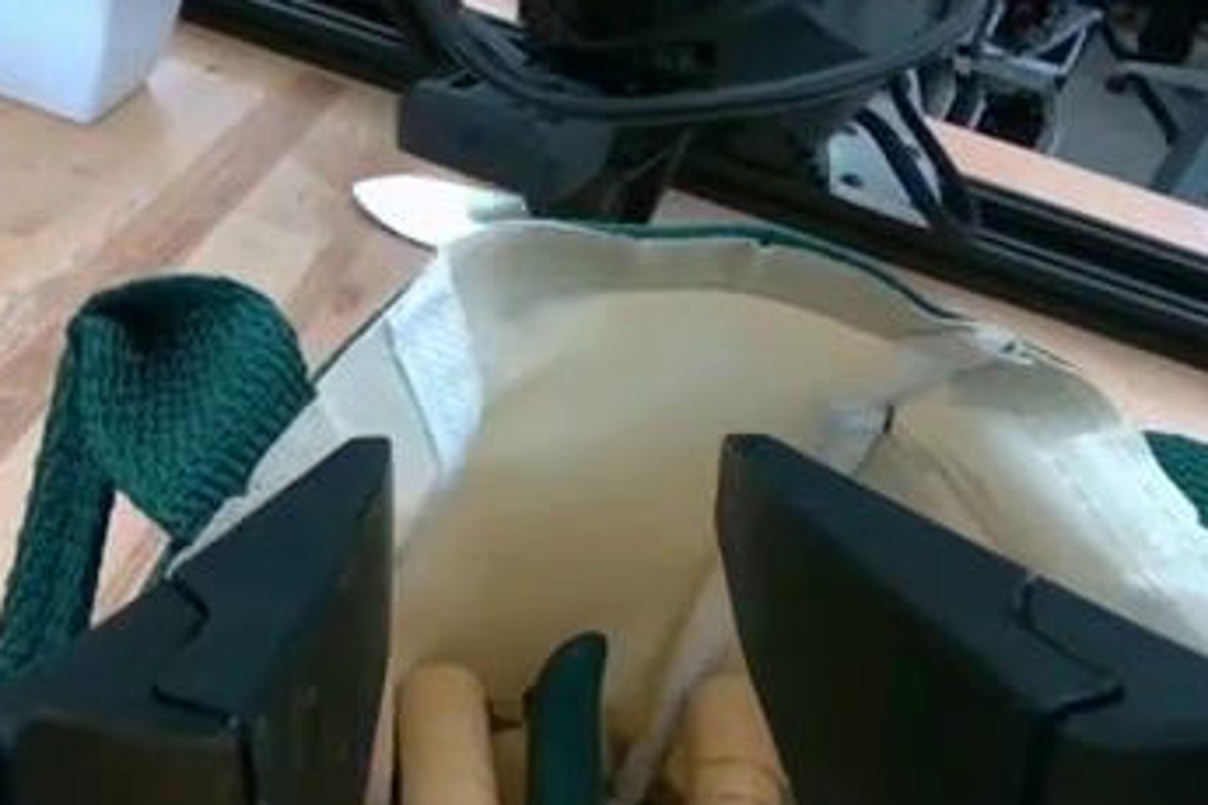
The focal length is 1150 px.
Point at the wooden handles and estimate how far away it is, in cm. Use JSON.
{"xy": [439, 778], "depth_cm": 19.9}
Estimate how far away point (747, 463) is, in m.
0.099
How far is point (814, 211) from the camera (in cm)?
47.5
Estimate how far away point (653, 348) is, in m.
0.183
